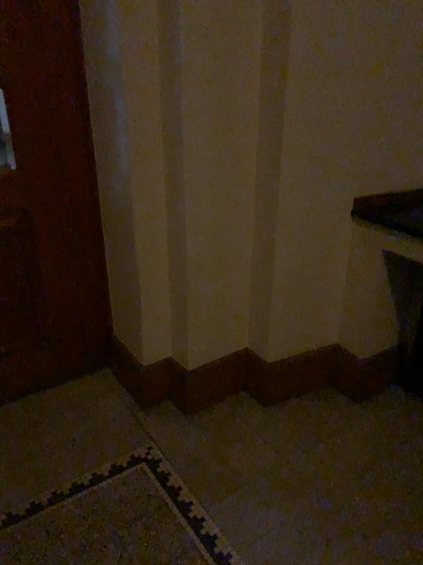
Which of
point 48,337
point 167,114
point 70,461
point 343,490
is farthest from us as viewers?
point 48,337

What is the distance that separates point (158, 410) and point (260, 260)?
33.7 inches

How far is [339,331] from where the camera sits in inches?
87.9

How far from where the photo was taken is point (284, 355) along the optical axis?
7.18 feet

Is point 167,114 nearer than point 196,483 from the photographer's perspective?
Yes

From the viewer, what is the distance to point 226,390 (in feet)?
7.41

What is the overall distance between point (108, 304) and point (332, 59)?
1.45 m

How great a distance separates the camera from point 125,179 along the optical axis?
1.87 meters

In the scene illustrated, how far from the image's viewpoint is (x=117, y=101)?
1.75m

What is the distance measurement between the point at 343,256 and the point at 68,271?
1.27m

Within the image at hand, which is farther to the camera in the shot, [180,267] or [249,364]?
[249,364]

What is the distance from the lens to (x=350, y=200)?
2.01 meters

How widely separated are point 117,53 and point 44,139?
49 cm

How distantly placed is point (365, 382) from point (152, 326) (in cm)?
106

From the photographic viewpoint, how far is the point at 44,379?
2.31 metres

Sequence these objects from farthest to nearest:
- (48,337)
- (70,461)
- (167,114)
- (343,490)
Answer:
1. (48,337)
2. (70,461)
3. (343,490)
4. (167,114)

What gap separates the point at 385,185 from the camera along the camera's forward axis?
206cm

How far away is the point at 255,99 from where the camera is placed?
1.80m

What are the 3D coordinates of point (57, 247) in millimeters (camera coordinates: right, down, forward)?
(-693, -131, 2107)

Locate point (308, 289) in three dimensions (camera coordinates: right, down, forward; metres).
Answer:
(0.44, 0.06, 2.11)

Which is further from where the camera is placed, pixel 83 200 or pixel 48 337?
pixel 48 337

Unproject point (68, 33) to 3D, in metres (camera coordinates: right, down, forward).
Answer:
(-0.55, -0.94, 1.80)

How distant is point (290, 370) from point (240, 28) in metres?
1.47
